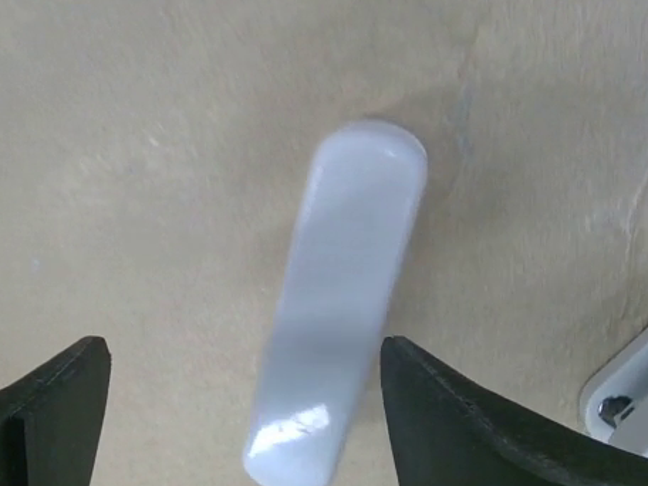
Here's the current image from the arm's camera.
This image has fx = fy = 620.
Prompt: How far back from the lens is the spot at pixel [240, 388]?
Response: 8.4 inches

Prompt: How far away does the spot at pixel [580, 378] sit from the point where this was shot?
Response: 7.7 inches

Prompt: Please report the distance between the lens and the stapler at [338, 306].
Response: 6.2 inches

